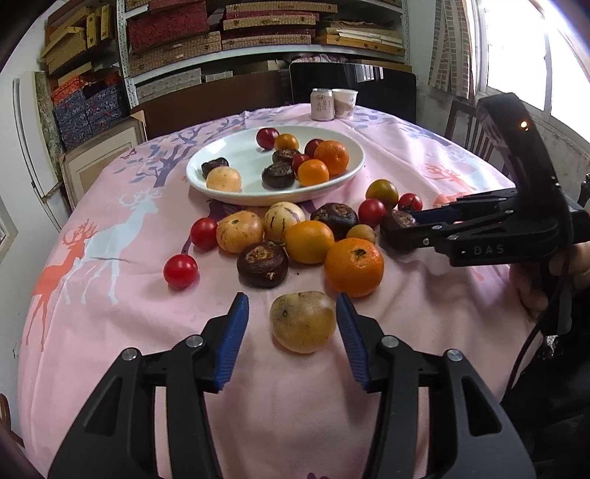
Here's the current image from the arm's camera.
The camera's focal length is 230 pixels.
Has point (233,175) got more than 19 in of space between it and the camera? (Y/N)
N
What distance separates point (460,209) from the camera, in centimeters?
approximately 16.9 cm
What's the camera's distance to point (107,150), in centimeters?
approximately 88.2 cm
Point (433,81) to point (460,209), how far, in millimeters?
approximately 1636 mm
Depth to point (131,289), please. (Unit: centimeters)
approximately 17.2 cm
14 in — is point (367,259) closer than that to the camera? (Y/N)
Y
